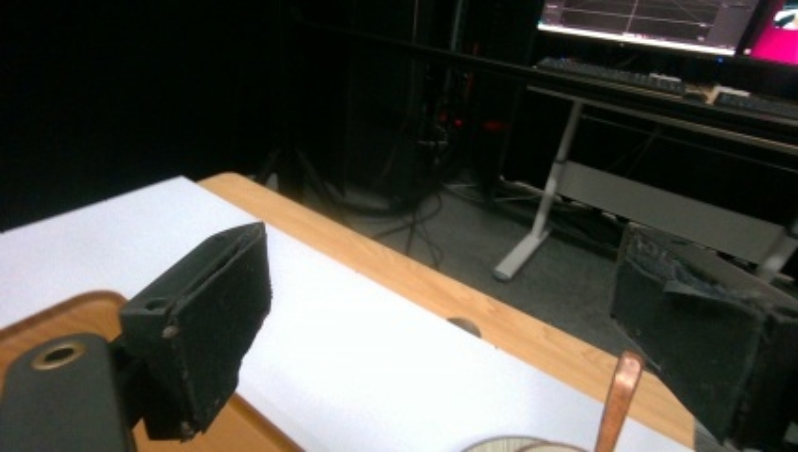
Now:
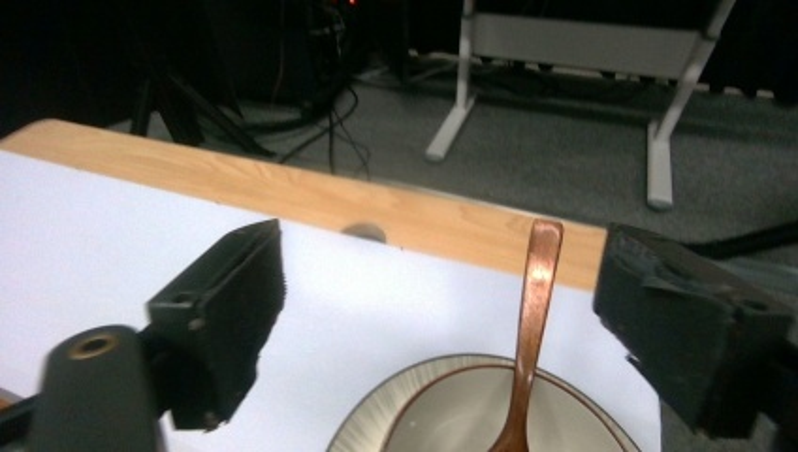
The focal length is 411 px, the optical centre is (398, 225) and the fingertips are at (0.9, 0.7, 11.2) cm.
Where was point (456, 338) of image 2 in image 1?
[537, 428]
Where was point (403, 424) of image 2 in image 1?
out of view
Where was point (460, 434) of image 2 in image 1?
out of view
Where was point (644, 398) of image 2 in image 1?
out of view
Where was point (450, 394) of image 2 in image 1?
out of view
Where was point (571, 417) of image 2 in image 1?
out of view
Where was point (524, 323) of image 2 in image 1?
[605, 420]
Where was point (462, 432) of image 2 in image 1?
out of view
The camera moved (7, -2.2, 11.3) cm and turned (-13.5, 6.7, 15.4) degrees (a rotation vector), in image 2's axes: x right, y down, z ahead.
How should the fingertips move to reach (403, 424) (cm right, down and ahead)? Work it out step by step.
In image 1: out of view, so can't triangulate
Depth by eye ≈ 19.5 cm
Right of the camera = (x − centre x) × depth / focal length = (403 − 398) × 19.5 / 411 = 0.2 cm
Down from the camera = (y − centre y) × depth / focal length = (424 − 225) × 19.5 / 411 = 9.4 cm
Offset = (right, down, depth) − fingertips = (0.2, 9.4, 19.5) − (0.9, 0.7, 11.2) = (-0.7, 8.7, 8.3) cm
Would the fingertips close on that exact spot? no
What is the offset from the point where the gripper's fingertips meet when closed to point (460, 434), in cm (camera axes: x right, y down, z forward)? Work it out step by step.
In image 1: out of view, so can't triangulate
Depth by eye ≈ 20.8 cm
Right of the camera = (x − centre x) × depth / focal length = (460 − 398) × 20.8 / 411 = 3.1 cm
Down from the camera = (y − centre y) × depth / focal length = (434 − 225) × 20.8 / 411 = 10.6 cm
Offset = (right, down, depth) − fingertips = (3.1, 10.6, 20.8) − (0.9, 0.7, 11.2) = (2.2, 9.9, 9.6) cm
Would the fingertips close on that exact spot? no
